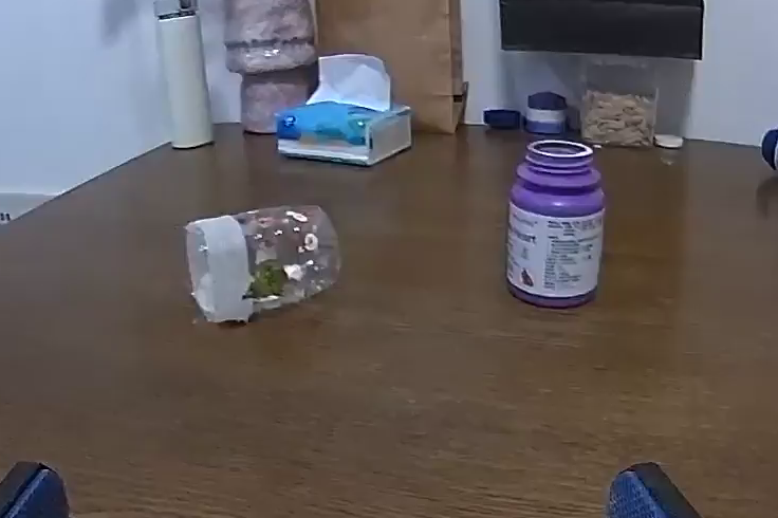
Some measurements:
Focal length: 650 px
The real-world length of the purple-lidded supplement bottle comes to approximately 10.6 centimetres.
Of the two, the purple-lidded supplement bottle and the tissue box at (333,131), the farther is the tissue box.
